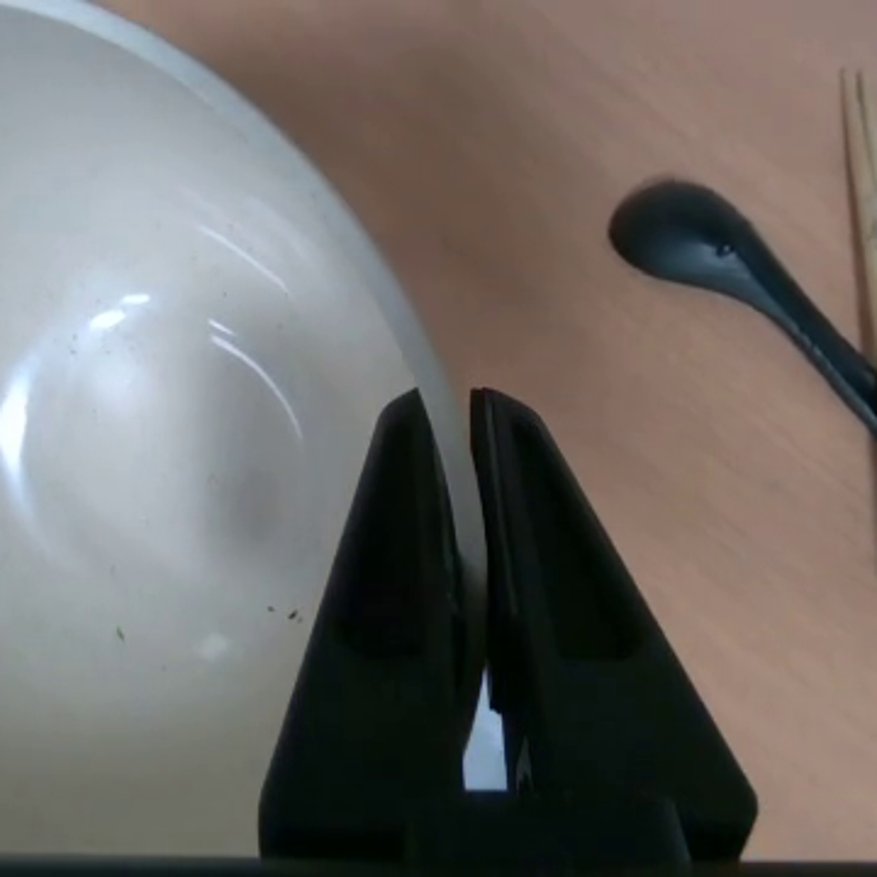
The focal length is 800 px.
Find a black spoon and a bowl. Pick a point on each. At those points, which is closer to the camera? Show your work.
Black spoon: at (680, 232), depth ≈ 29.0 cm
Bowl: at (25, 344), depth ≈ 16.2 cm
Compare the depths: 16.2 < 29.0
Answer: bowl
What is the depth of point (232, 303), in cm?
15.3
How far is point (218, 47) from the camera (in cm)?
33.0
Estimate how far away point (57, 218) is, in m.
0.146
